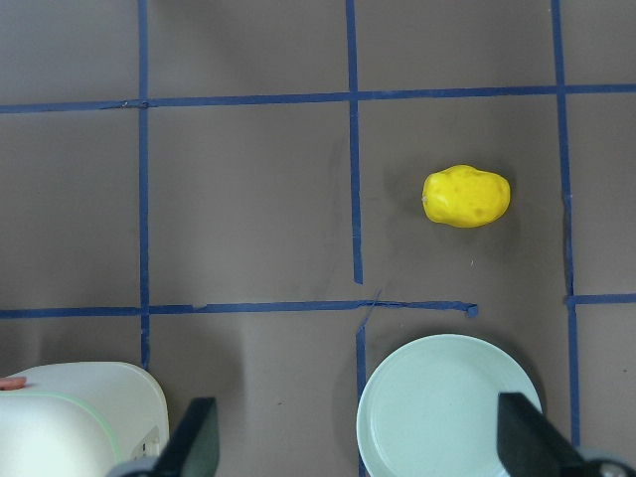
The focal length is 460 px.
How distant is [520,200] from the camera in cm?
51.7

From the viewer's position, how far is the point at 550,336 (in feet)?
1.682

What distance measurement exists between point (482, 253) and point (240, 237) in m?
0.273

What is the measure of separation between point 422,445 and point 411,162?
315 mm

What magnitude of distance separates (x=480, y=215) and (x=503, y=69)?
18.2 cm

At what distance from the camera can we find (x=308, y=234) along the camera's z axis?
52.2cm

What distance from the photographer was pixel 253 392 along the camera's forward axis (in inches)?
20.45

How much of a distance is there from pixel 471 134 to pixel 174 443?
0.481 metres

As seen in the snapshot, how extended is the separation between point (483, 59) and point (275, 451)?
19.80 inches

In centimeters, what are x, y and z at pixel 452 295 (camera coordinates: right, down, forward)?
(14.5, 6.8, 51.7)

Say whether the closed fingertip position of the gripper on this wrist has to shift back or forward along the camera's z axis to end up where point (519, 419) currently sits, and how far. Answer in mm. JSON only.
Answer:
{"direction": "back", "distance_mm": 30}

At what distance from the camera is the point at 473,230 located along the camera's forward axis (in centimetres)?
51.7

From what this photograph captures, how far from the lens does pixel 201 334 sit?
52.2cm

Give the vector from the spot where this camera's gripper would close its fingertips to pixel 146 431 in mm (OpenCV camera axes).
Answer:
(-179, 126, 275)

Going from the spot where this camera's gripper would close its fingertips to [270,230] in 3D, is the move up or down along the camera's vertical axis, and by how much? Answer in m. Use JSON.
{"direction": "up", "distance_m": 0.066}

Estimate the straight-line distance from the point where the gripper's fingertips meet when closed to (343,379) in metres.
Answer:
0.372

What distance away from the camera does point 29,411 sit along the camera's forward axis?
359 mm

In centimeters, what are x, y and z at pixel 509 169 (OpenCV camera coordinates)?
(20.9, -7.4, 51.8)

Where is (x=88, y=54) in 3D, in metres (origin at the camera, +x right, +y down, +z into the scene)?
(-0.273, -0.210, 0.531)

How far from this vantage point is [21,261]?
0.529 m

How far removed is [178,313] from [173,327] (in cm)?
1.7

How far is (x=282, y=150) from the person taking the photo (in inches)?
20.63
